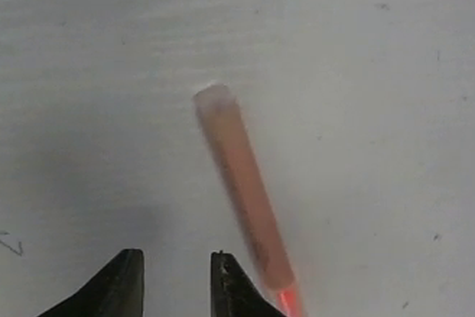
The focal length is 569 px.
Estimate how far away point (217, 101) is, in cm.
18.1
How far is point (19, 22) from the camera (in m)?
0.16
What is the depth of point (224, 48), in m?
0.17
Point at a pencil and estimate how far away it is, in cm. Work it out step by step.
Pixel: (243, 189)
Edge pixels: (235, 212), (270, 201)
Apparent size = √((270 − 235)² + (212 − 201)²) = 37 px
Actual size ≈ 1.3 cm
Depth = focal length × actual size ÷ apparent size = 569 × 1.3 ÷ 37 = 20.0 cm
